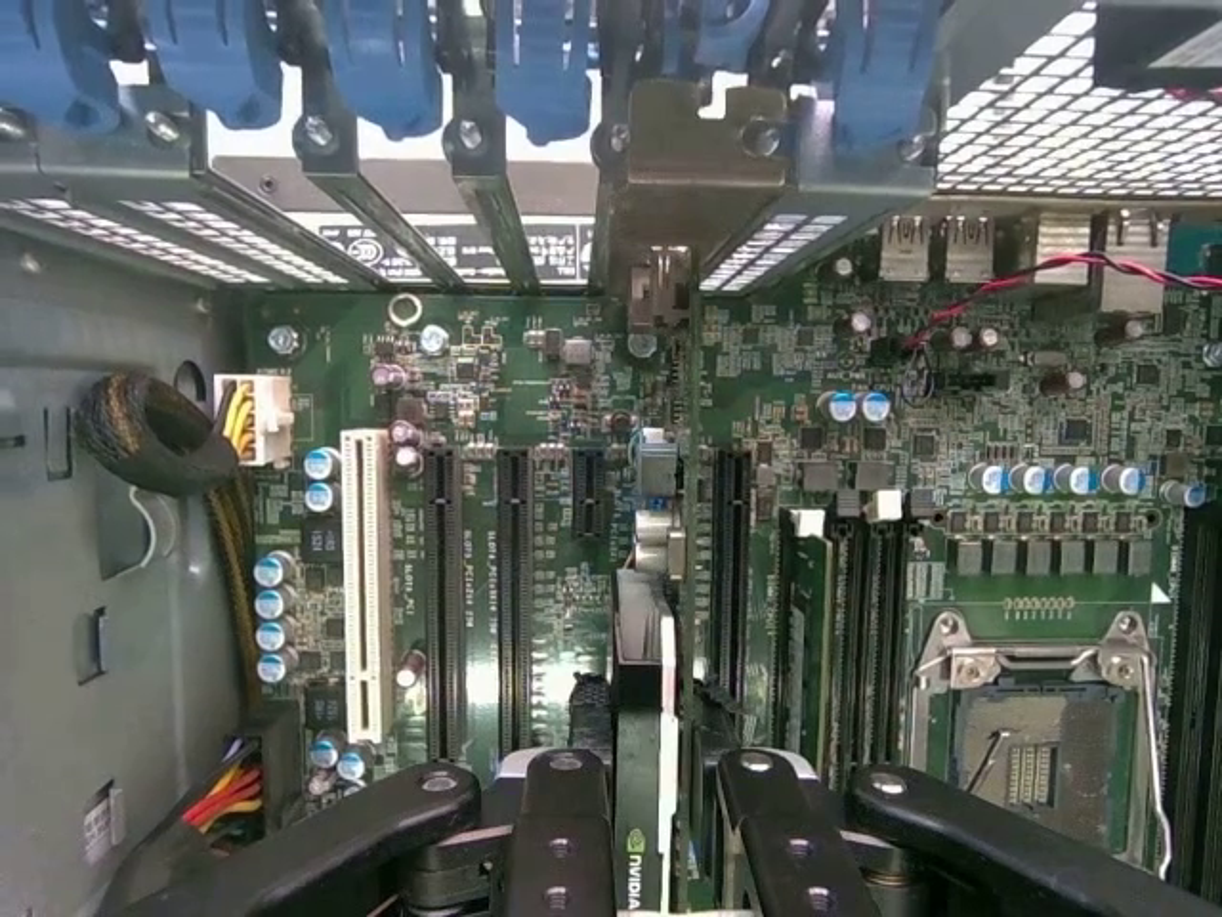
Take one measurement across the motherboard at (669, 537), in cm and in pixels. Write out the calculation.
True size ≈ 27.5 cm
Edges: (257, 508), (1179, 575)
Size in pixels = √((1179 - 257)² + (575 - 508)²) = 924 px
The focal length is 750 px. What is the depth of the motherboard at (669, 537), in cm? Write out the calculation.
Depth = focal length × true size / size in pixels = 750 × 27.5 / 924 = 22.3 cm
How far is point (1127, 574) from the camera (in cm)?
22.4
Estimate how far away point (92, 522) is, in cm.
15.6
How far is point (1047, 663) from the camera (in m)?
0.225
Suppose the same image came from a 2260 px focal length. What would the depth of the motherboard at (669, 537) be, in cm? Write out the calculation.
Depth = focal length × true size / size in pixels = 2260 × 27.5 / 924 = 67.3 cm
